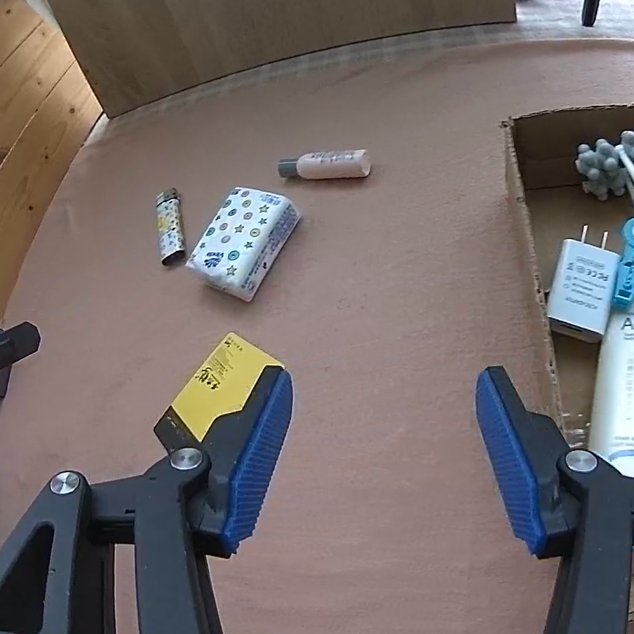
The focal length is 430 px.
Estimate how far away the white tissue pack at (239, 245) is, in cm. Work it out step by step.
Actual size ~ 7.8 cm
Edge pixels: (214, 287), (272, 192)
Size in the image = sqrt((272 - 214)**2 + (287 - 192)**2) = 111 px
Depth = focal length * actual size / size in the image = 430 * 7.8 / 111 = 30.2 cm
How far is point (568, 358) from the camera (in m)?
0.216
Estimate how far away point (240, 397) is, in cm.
25.2
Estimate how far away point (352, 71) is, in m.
0.404
